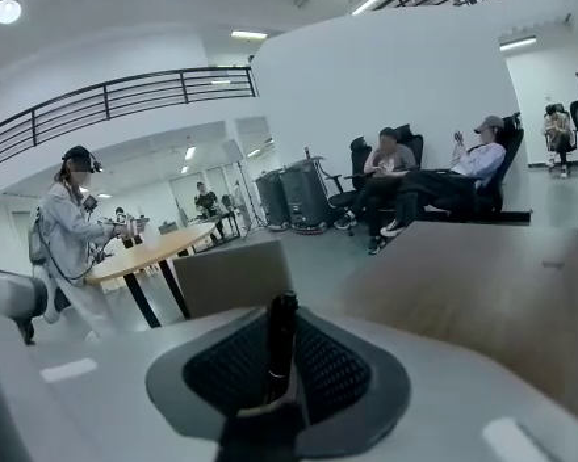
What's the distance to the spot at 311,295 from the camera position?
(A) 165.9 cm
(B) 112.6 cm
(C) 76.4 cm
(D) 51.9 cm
A
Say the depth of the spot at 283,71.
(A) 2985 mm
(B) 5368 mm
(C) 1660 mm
A
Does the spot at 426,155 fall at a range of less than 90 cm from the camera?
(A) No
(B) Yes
A
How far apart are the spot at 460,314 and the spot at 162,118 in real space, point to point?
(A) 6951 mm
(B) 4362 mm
B
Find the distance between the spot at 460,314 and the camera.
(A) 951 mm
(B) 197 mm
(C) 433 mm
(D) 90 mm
B
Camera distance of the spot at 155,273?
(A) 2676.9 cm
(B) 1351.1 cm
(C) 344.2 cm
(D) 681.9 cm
C
